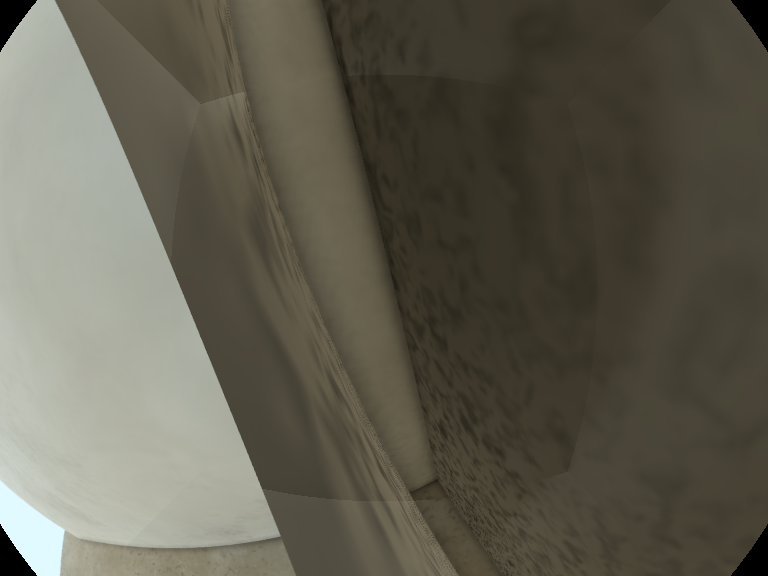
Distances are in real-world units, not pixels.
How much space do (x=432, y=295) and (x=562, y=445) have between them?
0.649 feet

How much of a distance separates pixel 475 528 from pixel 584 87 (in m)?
0.964

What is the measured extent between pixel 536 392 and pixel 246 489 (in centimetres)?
72.9

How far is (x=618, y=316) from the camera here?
90 millimetres

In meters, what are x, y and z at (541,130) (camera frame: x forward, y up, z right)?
(0.093, 0.071, 0.071)

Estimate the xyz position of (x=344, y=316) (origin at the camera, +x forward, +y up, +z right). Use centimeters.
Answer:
(41.1, -4.4, -6.0)

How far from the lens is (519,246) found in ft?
0.464

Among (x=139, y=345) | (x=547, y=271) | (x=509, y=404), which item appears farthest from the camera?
(x=139, y=345)

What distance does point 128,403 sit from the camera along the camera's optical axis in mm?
308

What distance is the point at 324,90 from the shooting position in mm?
270

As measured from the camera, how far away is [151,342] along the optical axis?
30.0 cm

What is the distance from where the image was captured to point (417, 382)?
525 mm

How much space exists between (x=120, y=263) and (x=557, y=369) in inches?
19.04

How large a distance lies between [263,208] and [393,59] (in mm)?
176

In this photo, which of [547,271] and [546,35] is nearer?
[546,35]

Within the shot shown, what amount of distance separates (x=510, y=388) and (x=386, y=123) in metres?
0.264

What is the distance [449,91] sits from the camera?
133 millimetres

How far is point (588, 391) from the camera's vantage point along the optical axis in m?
0.117

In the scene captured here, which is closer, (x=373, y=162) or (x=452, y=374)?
(x=373, y=162)

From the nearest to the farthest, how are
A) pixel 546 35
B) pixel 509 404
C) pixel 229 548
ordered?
pixel 546 35, pixel 509 404, pixel 229 548

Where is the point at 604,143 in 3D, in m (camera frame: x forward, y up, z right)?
(0.068, 0.055, 0.084)

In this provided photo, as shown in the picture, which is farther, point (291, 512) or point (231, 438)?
point (231, 438)

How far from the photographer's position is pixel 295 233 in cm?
33.3
